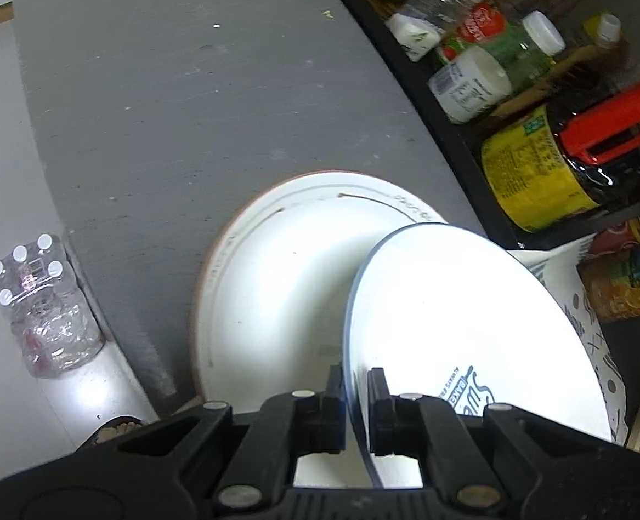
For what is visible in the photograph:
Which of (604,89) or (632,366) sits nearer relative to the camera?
(604,89)

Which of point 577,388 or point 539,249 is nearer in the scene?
point 577,388

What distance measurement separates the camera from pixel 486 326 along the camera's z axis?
20.7 cm

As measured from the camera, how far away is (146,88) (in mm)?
224

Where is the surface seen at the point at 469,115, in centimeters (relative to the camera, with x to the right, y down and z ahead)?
(12.9, -13.0, 32.9)

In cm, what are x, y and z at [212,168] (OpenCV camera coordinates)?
(-6.4, -5.4, 23.2)

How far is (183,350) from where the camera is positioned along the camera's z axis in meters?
0.194

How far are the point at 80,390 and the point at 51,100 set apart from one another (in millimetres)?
166

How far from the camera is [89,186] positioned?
7.63 inches

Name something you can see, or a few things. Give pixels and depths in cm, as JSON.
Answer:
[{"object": "blue-rimmed plate", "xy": [470, 331], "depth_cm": 20.3}, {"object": "larger brown-trimmed plate", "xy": [283, 287], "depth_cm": 21.7}, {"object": "grey counter", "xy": [190, 96], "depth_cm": 23.8}, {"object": "bottle rack", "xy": [425, 103], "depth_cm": 32.9}]

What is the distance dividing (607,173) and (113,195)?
333 millimetres

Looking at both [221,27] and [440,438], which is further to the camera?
[221,27]

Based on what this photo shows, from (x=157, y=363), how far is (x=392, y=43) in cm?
31.3

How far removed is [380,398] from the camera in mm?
111

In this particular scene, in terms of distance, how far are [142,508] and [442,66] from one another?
0.403 meters

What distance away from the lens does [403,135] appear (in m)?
0.320

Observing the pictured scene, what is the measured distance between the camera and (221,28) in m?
0.264

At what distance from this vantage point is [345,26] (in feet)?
1.088
